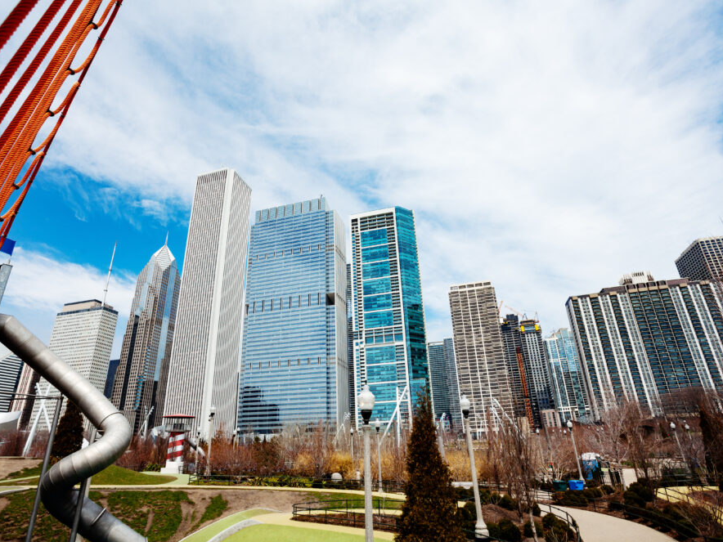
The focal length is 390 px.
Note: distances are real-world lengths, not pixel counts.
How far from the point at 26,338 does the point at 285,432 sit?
54.2m

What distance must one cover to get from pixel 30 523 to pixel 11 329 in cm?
706

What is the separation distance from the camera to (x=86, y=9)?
407cm

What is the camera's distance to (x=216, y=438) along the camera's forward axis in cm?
6533

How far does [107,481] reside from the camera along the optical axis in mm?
33738

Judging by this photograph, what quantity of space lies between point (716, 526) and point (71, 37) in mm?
26759

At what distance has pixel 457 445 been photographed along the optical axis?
2341 inches

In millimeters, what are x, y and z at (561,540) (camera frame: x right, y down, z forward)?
(9491, 12859, 19013)

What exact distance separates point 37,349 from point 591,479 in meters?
47.2

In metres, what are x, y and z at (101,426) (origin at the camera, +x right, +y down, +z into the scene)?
(-8.59, 5.12, 12.73)

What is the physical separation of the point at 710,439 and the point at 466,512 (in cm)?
1858

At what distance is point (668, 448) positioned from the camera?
55.0 meters

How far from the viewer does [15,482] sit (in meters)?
28.6

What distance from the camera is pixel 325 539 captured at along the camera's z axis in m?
21.4

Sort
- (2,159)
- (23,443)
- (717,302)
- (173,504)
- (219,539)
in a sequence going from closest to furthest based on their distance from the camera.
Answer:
(2,159) < (717,302) < (219,539) < (173,504) < (23,443)

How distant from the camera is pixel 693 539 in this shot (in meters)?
18.4

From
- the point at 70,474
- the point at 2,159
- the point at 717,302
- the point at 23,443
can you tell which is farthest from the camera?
the point at 23,443

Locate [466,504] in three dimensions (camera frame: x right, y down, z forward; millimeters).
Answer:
(6875, 15399, 26102)

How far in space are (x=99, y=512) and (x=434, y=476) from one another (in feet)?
41.1

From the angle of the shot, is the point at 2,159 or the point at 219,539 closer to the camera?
the point at 2,159

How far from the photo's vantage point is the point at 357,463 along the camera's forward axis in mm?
41875

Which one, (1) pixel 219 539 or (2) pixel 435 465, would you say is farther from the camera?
(1) pixel 219 539

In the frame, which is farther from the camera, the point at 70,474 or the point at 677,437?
the point at 677,437
